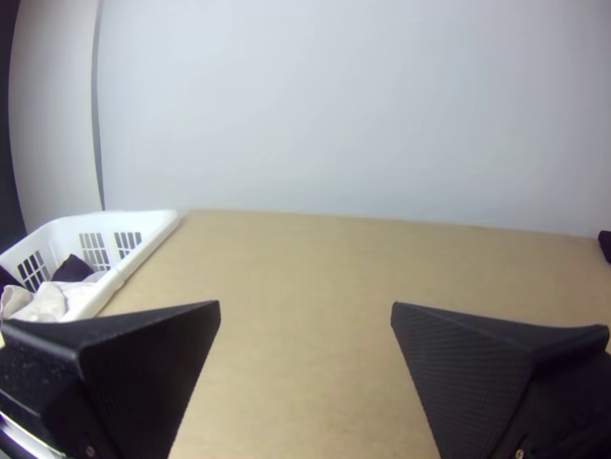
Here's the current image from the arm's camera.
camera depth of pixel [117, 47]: 55.4 centimetres
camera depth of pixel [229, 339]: 25.2 centimetres
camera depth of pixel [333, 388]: 20.8 centimetres
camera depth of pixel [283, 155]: 63.7 centimetres
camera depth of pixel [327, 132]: 60.9 centimetres
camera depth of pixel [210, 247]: 41.9 centimetres
